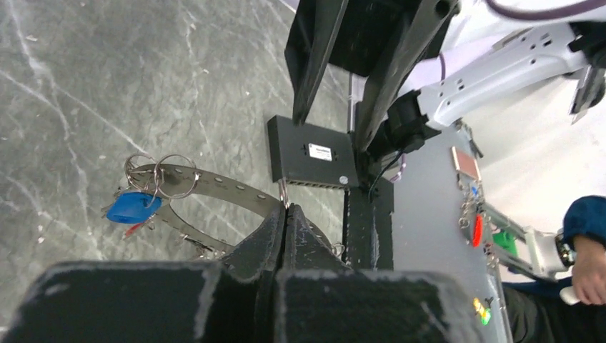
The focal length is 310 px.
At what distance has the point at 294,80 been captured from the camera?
0.18 m

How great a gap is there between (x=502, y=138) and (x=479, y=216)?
71.4 cm

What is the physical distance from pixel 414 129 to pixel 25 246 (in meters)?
0.50

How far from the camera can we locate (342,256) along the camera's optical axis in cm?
48.5

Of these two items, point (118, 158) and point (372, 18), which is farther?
point (118, 158)

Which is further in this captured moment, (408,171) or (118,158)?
(408,171)

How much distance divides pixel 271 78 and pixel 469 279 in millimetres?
629

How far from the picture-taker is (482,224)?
82.4 cm

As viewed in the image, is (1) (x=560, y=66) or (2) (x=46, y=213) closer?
(2) (x=46, y=213)

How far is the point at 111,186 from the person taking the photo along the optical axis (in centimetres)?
31.6

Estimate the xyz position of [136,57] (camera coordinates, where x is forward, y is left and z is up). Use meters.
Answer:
(0.379, 0.206, 0.143)

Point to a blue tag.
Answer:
(131,206)

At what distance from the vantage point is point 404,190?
2.156 ft

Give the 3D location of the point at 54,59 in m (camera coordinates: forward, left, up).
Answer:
(0.321, 0.261, 0.120)

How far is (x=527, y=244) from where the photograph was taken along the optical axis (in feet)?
3.22

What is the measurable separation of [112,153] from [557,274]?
1.22 metres

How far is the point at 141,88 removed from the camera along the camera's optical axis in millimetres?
370

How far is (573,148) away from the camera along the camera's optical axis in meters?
1.33
